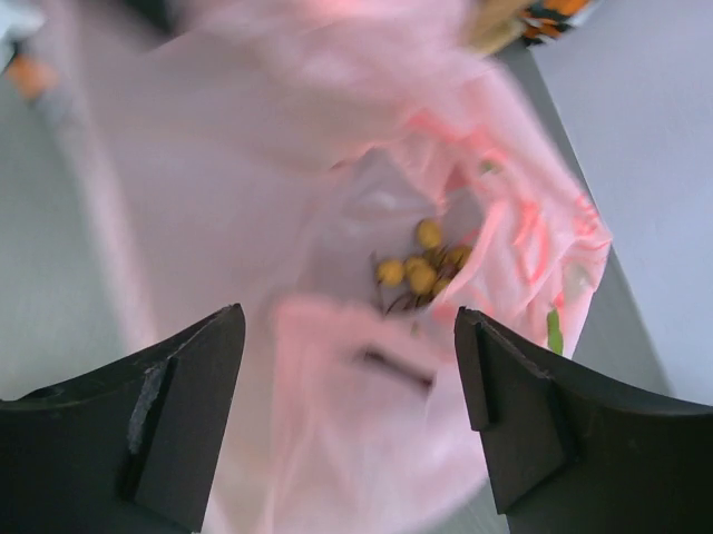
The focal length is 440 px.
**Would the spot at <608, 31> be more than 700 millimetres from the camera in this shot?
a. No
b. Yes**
a.

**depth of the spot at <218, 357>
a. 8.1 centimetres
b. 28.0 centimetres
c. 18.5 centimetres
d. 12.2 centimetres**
d.

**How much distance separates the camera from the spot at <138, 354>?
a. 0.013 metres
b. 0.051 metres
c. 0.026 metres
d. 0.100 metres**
d.

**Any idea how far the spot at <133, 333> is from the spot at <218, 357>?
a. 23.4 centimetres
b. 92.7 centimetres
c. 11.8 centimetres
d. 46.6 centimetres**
a.

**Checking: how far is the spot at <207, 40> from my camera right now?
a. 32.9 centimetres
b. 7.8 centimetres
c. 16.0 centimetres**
a.

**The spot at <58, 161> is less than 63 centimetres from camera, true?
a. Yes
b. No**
a.

